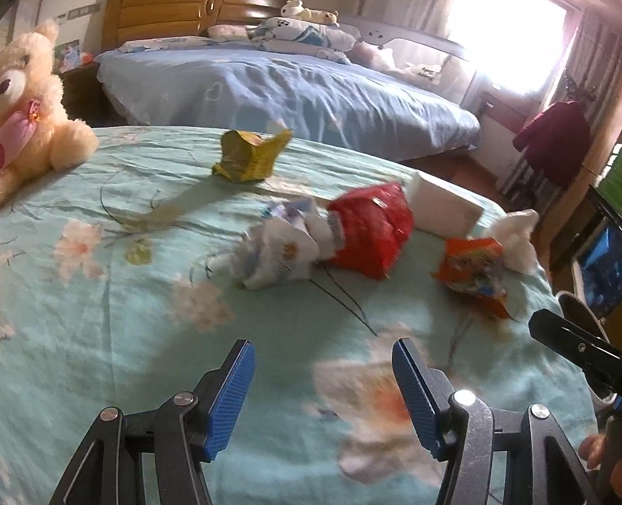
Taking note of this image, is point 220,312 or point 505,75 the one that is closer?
point 220,312

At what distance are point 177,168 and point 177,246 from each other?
11.6 cm

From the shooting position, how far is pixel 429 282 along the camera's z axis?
0.681 feet

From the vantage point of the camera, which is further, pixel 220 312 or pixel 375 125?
pixel 375 125

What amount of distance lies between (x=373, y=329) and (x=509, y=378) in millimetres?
120

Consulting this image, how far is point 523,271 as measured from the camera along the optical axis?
0.24 m

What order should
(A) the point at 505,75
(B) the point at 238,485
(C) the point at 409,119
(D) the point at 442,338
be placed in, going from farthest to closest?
(A) the point at 505,75 → (C) the point at 409,119 → (D) the point at 442,338 → (B) the point at 238,485

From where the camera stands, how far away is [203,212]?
20.9 cm

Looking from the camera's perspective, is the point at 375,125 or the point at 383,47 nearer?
the point at 375,125

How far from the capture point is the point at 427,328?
0.17m

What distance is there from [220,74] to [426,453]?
545mm

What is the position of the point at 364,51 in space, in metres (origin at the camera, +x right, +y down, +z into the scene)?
(0.395, -1.614, 1.750)

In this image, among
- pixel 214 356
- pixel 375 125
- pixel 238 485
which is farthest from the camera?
pixel 375 125

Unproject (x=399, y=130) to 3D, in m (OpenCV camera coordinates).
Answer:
(0.242, -0.347, 0.693)

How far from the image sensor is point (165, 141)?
28.8 centimetres

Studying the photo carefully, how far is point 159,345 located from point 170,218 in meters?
0.11

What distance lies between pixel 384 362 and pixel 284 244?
0.09 metres

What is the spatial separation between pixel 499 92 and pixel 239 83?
253.6 centimetres

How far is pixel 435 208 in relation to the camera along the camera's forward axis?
239 millimetres

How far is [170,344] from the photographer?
0.13 metres

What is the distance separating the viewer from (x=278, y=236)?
0.14 meters

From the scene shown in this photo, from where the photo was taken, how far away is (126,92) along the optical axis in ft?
2.16

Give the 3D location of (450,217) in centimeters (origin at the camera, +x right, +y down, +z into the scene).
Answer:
(13.3, -3.5, 24.2)
